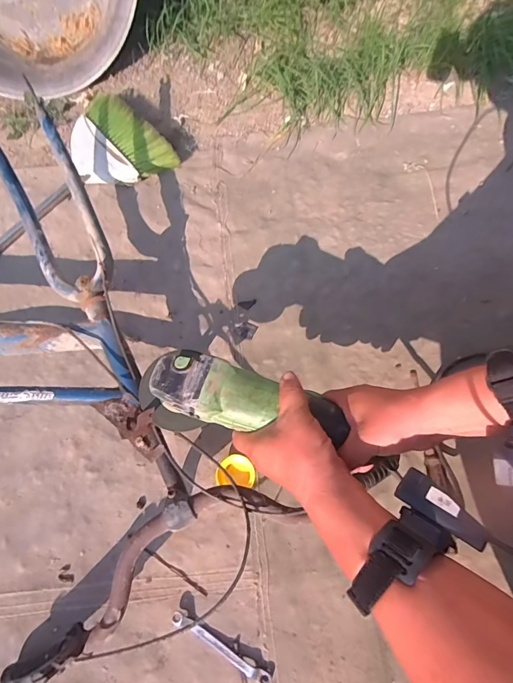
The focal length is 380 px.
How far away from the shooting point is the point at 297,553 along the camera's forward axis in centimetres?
52.0

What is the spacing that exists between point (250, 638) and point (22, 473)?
1.309ft

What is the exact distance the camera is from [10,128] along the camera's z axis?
875mm

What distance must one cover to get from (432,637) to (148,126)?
2.988ft

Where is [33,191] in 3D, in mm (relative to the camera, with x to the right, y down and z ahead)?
(-462, -311, 792)

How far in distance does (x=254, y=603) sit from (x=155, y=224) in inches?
25.94

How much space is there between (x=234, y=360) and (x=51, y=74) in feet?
2.835

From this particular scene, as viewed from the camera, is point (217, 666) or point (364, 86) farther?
point (364, 86)

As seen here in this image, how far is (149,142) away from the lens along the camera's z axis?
788 millimetres

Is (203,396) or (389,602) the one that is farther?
(203,396)

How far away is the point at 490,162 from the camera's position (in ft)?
2.495

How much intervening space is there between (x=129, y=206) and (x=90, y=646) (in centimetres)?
71.0

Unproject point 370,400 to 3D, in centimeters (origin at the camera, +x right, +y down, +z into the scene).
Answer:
(11.3, 5.9, 37.9)

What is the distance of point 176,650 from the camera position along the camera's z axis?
484 mm

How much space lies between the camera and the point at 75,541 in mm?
541

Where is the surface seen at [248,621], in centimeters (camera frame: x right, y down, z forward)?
(-1.1, 36.3, 49.6)

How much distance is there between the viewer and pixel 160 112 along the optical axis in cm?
89.4

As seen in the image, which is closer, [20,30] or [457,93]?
[457,93]

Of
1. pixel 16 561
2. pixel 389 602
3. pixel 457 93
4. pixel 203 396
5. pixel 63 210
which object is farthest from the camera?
pixel 457 93

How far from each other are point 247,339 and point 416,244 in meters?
0.355

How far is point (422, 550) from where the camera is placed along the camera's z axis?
27.5 centimetres

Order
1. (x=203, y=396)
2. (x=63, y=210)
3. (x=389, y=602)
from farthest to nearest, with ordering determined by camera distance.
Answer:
(x=63, y=210), (x=203, y=396), (x=389, y=602)

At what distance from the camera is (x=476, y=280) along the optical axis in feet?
2.164
